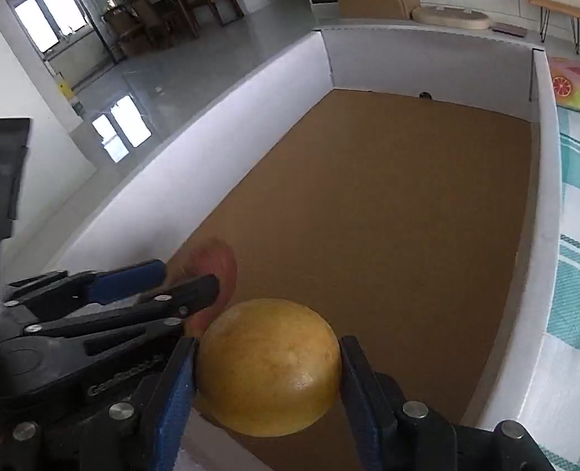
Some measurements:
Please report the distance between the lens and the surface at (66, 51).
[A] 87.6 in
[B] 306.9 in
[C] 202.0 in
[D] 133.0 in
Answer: D
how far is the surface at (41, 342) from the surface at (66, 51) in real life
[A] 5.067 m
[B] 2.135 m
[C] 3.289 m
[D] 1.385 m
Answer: A
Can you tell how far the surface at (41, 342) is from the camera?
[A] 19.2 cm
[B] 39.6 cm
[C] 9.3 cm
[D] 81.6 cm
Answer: C
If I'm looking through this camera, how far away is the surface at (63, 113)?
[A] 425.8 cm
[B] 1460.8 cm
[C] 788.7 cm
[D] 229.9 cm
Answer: D
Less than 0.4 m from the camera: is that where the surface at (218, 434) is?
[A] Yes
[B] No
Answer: A
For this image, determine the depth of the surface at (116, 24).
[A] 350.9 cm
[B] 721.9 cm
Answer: A
